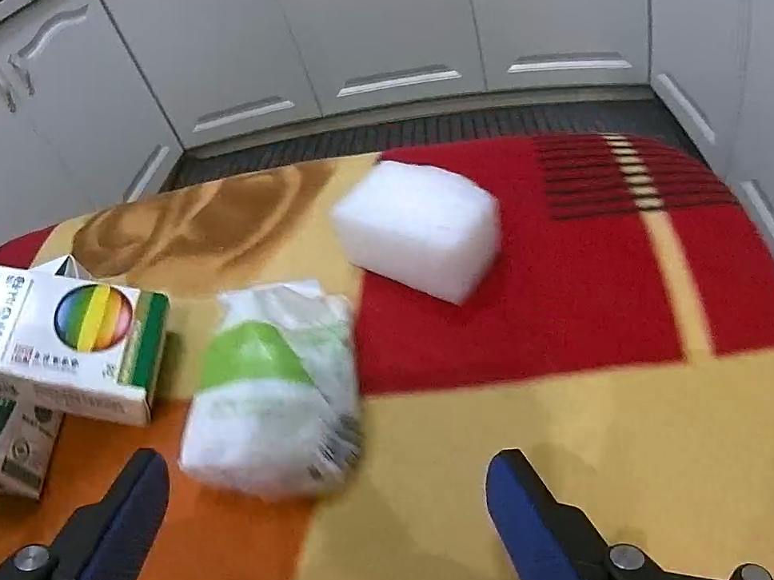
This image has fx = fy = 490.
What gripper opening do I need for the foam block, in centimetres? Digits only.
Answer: 6.3
